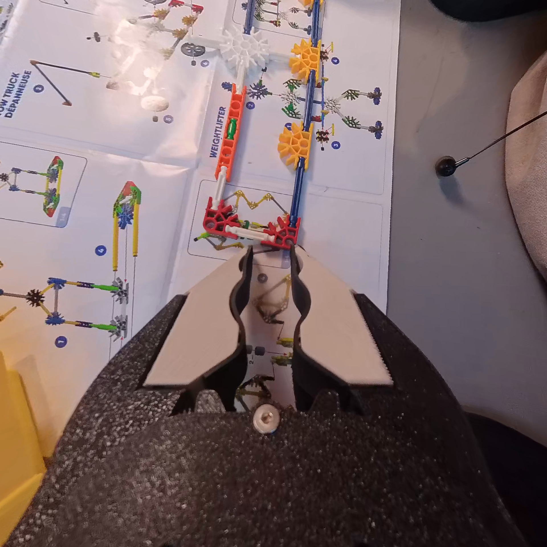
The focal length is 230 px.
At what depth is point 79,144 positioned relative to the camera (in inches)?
6.21

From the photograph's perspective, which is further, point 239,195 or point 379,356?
point 239,195

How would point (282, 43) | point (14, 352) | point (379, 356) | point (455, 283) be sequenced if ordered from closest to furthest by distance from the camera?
point (379, 356) < point (14, 352) < point (455, 283) < point (282, 43)

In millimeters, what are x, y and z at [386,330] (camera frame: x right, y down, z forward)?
(39, 20, 80)

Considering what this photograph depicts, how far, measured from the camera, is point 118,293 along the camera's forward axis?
145mm

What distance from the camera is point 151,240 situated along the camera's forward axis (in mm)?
152

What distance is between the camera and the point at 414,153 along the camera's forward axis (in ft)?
0.593

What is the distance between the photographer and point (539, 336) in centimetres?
16.4

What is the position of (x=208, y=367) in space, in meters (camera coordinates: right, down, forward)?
(-0.019, 0.027, 0.067)

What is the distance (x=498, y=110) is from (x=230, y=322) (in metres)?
0.281

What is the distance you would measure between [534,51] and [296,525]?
0.377 meters

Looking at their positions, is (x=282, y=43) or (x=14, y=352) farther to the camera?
(x=282, y=43)

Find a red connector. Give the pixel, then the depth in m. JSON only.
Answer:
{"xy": [281, 234], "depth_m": 0.158}

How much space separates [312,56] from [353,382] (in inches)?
9.20

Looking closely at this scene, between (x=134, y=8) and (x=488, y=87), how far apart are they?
298mm

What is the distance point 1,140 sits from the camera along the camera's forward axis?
0.501 ft

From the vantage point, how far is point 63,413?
131 mm

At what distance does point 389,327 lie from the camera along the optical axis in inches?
3.17

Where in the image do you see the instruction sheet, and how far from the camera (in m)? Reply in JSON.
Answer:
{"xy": [89, 133], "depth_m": 0.160}
